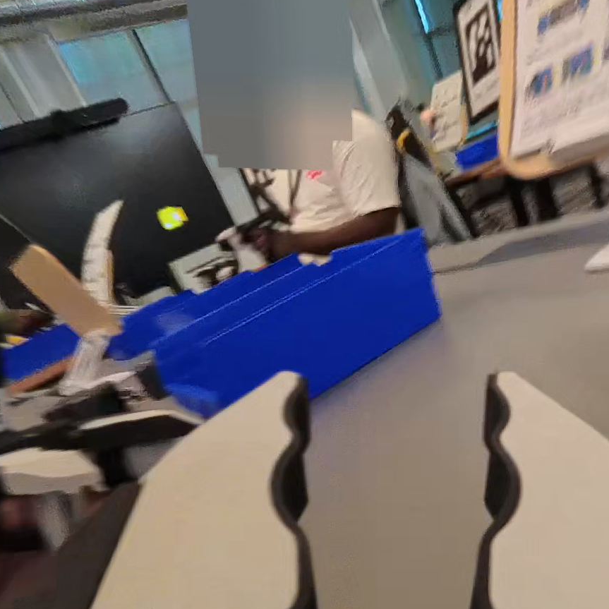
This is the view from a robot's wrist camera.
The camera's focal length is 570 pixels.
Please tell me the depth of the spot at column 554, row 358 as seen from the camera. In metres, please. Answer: The camera is separated from the spot at column 554, row 358 by 0.412 m.
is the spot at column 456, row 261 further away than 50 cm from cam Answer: yes
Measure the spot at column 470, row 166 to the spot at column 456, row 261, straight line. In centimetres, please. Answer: Going straight from the spot at column 470, row 166 to the spot at column 456, row 261 covers 258.6 cm.
